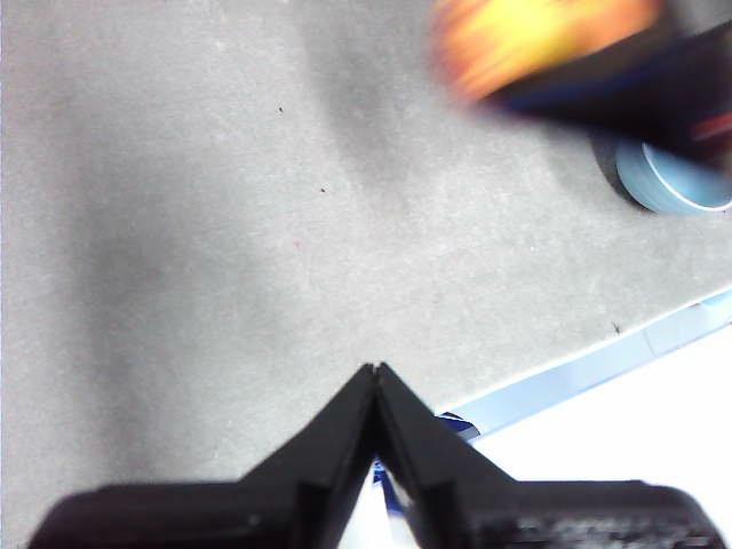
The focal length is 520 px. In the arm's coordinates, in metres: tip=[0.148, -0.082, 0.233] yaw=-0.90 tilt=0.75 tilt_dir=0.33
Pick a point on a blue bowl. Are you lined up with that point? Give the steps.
Blue bowl: pixel (665, 182)
Where the gripper would land if lowered straight down: (269, 439)
Offset right in the image ~ 0.312 m
Offset up in the image ~ 0.207 m
Image right, in the arm's axes = (cos(yaw), sin(yaw)) = (cos(-0.90), sin(-0.90)) = (0.622, -0.783)
Image up, in the arm's axes = (-sin(yaw), cos(yaw)) = (0.783, 0.622)
Move = offset right * image right + offset up * image up = 0.312 * (0.622, -0.783) + 0.207 * (0.783, 0.622) = (0.356, -0.116) m
New position = tip + move = (0.148, -0.082) + (0.356, -0.116) = (0.504, -0.198) m
Distance to move = sqrt(0.356**2 + (-0.116)**2) = 0.374 m
Lined up (within 0.02 m)? 0.374 >= 0.02, so no
